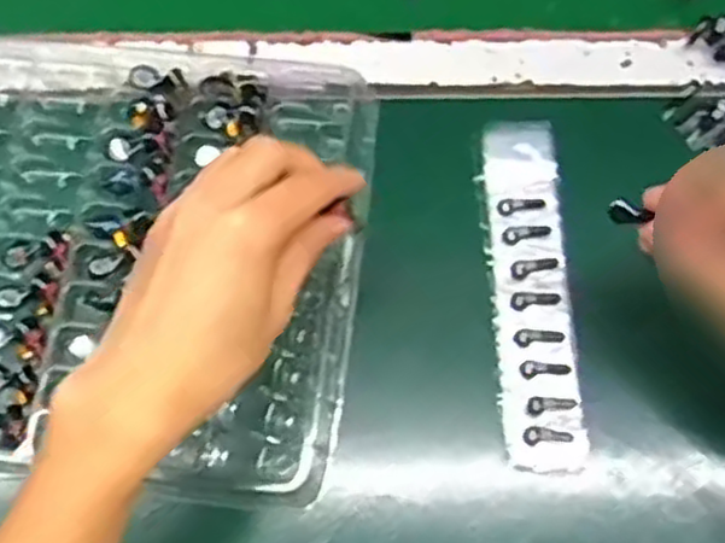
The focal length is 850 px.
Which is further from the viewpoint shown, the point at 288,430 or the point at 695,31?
the point at 695,31

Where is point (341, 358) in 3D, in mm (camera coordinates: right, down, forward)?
(-11, 49, 473)

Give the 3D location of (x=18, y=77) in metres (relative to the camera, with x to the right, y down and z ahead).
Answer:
(-0.209, -0.117, 0.533)

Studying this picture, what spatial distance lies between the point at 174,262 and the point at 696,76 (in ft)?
1.156

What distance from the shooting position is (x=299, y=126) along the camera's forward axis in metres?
0.505

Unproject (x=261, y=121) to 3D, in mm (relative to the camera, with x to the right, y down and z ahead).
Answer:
(-59, -87, 507)

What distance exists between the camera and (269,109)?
50.7cm

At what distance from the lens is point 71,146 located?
1.688 ft

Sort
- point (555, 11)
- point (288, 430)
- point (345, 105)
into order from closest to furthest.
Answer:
point (288, 430) < point (345, 105) < point (555, 11)

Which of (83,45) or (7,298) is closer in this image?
(7,298)

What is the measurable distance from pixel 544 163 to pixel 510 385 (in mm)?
137

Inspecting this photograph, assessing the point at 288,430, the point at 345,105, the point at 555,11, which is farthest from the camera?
the point at 555,11

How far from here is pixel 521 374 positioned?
0.461 m

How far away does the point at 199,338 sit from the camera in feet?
1.137

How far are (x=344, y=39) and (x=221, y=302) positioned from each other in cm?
26.3

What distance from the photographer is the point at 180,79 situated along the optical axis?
0.516 m

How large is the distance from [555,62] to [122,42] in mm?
270

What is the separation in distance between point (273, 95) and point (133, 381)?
0.223 meters

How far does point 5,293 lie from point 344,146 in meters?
0.208

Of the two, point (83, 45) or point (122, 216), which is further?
point (83, 45)

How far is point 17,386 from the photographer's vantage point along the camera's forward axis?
0.457 meters

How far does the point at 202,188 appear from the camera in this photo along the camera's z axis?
1.186 ft

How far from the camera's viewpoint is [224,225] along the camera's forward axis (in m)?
0.343
